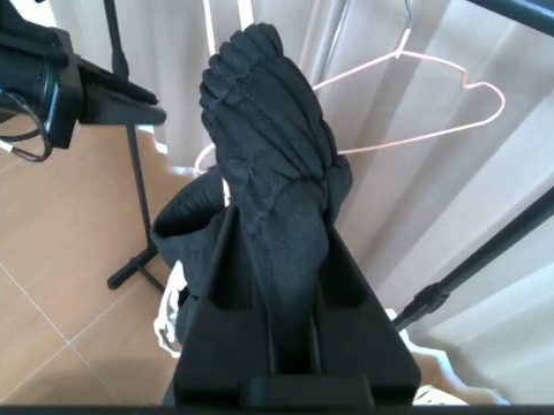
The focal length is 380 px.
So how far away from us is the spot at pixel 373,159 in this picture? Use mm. I'd say 1022 mm.
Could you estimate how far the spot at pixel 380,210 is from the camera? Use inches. Close to 47.0 in.
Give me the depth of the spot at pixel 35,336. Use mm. That's 1130 mm.
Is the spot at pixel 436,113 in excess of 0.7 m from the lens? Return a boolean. True
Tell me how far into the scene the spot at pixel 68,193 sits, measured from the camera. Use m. Approximately 1.517 m.
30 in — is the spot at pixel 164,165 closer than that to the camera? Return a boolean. False
